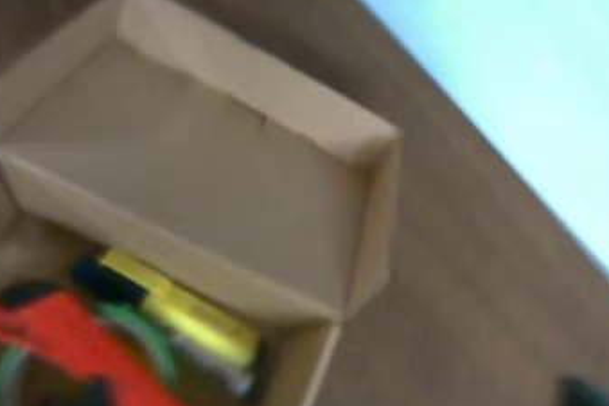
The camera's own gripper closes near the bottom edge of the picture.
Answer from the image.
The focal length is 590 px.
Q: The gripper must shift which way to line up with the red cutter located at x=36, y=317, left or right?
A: It's left for the red cutter located at x=36, y=317.
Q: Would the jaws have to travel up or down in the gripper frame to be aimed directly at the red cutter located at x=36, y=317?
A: It's down.
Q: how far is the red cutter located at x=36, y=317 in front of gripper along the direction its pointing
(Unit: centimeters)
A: 16.7 cm.
